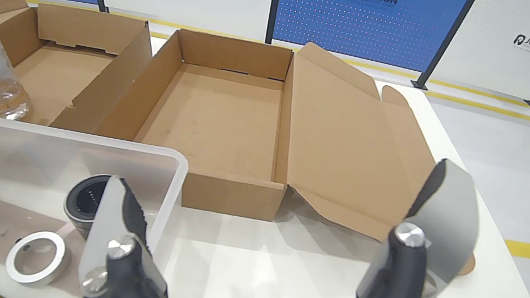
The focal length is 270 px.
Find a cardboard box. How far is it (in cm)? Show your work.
Location: (259, 120)
Opposite edges: (79, 96), (431, 156)
Apparent span = √((431 - 79)² + (156 - 96)²) = 357 px
Real span ≈ 52.9 cm
Distance = focal length · real span / apparent span = 270 · 52.9 / 357 = 40.0 cm
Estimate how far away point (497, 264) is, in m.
0.325
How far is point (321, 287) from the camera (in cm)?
27.5
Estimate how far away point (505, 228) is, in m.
1.394
